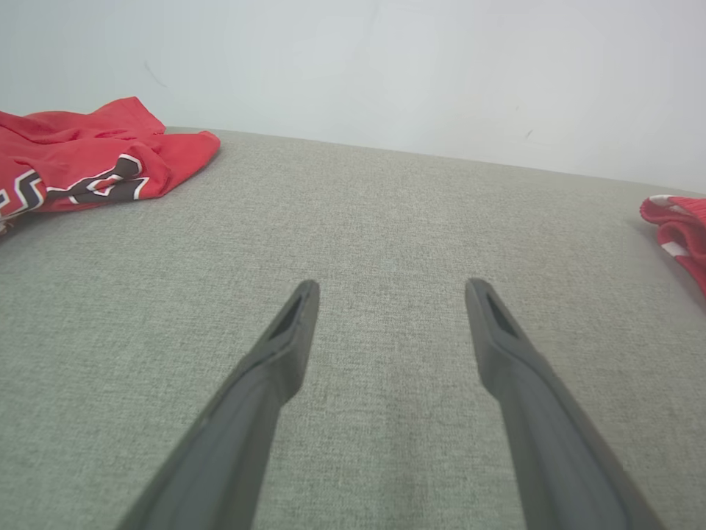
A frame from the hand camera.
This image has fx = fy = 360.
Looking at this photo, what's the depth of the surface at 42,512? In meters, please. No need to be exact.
About 0.13 m.
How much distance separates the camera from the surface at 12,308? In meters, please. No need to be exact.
About 0.20 m.
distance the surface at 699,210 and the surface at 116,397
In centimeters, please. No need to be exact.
About 38 cm.
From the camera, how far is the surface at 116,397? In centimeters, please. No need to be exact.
About 16 cm.
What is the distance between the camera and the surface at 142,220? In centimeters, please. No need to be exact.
About 26 cm.
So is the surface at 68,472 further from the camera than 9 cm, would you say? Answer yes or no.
Yes.
